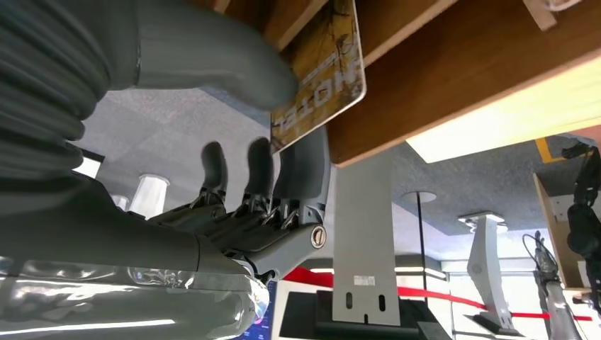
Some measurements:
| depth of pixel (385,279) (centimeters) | 95.1 |
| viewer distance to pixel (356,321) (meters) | 0.908 |
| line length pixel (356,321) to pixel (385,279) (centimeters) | 15.0 |
